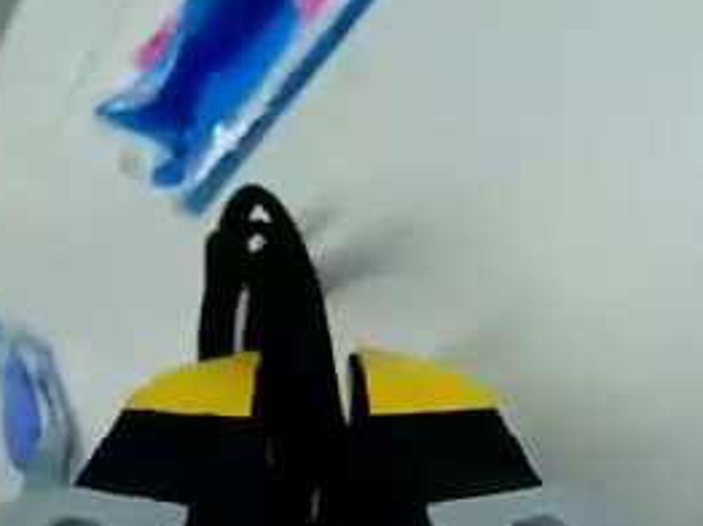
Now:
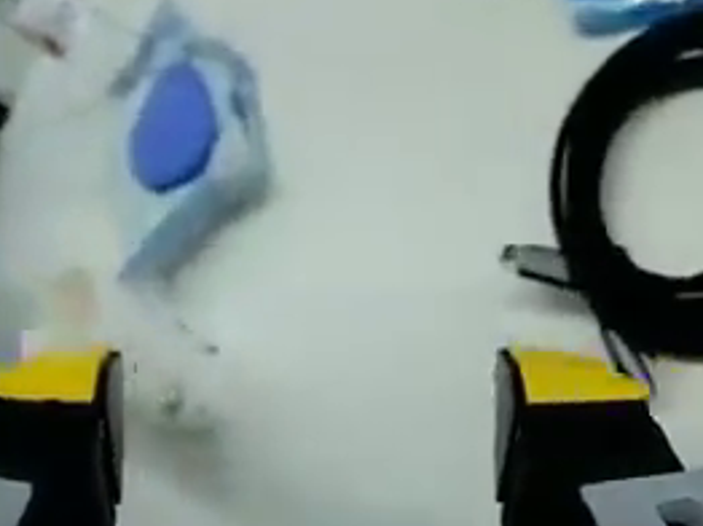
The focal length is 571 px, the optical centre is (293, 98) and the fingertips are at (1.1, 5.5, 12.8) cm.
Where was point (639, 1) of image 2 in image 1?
[214, 163]
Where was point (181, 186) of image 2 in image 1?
[33, 462]
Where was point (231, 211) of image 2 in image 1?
[62, 468]
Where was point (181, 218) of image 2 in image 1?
[31, 488]
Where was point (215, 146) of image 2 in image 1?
[40, 423]
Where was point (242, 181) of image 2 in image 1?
[61, 442]
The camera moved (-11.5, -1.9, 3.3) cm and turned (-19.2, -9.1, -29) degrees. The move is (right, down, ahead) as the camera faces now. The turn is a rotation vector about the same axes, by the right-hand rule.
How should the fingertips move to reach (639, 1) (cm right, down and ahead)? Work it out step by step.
In image 1: (214, 163)
Lens distortion: too large to triangulate
Depth by eye ≈ 18.2 cm
Right of the camera ≈ 12.9 cm
Down from the camera ≈ -3.6 cm
From the fingertips = (right, down, depth) - fingertips = (12.9, -3.6, 18.2) - (1.1, 5.5, 12.8) = (11.8, -9.1, 5.4) cm
Is that point where the fingertips would close? no
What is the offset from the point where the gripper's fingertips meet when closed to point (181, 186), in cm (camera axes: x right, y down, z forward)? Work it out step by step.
In image 1: (33, 462)
Lens distortion: too large to triangulate
Depth by eye ≈ 33.4 cm
Right of the camera ≈ -6.7 cm
Down from the camera ≈ 5.2 cm
From the fingertips = (right, down, depth) - fingertips = (-6.7, 5.2, 33.4) - (1.1, 5.5, 12.8) = (-7.8, -0.3, 20.6) cm
Is that point where the fingertips would close? no
